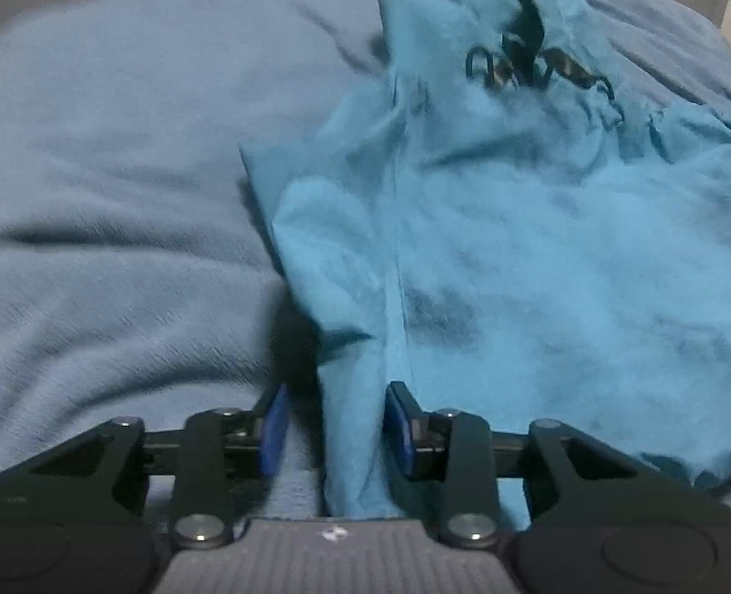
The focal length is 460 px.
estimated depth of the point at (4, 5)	1245 millimeters
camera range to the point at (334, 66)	462 millimeters
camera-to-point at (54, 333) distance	178 millimeters
